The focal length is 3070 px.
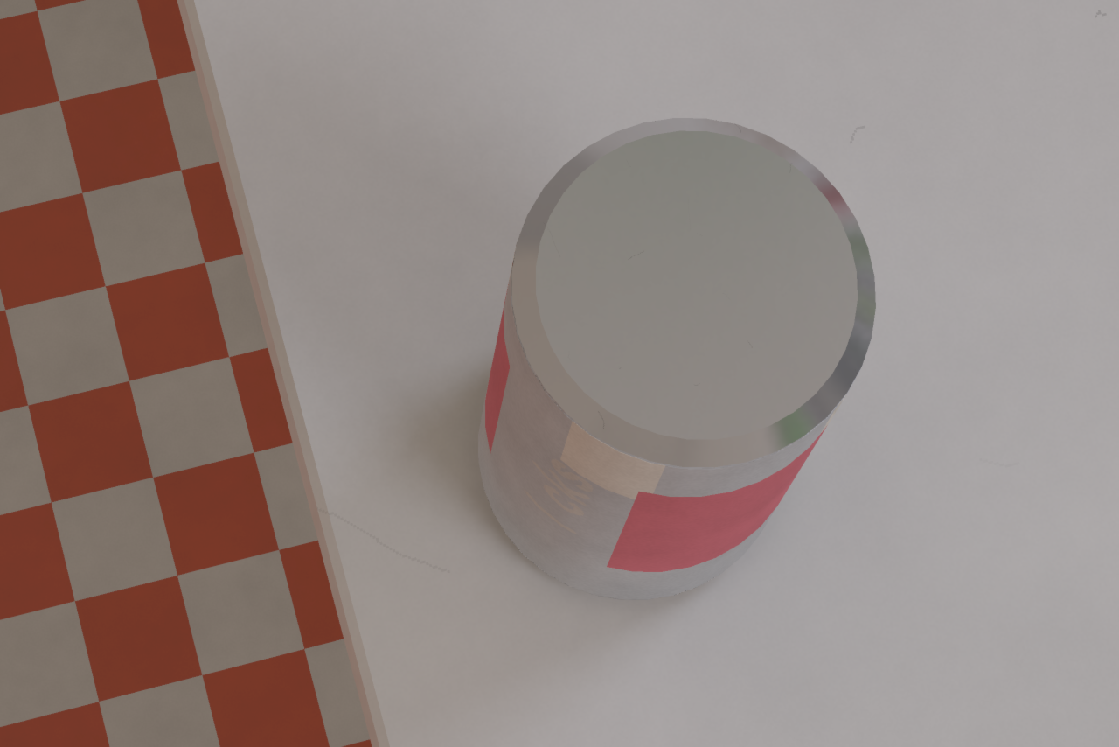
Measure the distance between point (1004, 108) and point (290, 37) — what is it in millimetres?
162

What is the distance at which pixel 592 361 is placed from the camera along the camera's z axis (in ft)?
1.777

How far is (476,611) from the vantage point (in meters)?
0.652

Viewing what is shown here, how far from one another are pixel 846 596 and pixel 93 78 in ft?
3.255

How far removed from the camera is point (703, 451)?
0.541m

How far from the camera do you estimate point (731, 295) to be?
0.547 metres

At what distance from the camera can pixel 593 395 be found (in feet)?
1.772

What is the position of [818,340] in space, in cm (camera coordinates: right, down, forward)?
(4.6, -0.6, 54.6)

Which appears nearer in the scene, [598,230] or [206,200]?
[598,230]

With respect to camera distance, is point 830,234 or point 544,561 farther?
point 544,561

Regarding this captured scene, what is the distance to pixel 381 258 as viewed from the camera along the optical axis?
67.2cm

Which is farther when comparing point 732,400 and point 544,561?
point 544,561

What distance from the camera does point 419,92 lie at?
2.243 feet

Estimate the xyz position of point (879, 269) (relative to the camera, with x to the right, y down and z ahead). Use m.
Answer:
(0.071, -0.023, 0.680)

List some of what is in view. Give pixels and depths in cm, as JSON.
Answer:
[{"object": "can", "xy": [669, 353], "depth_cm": 54.3}]

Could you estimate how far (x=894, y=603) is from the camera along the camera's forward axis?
660mm

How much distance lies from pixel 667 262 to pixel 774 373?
28 mm
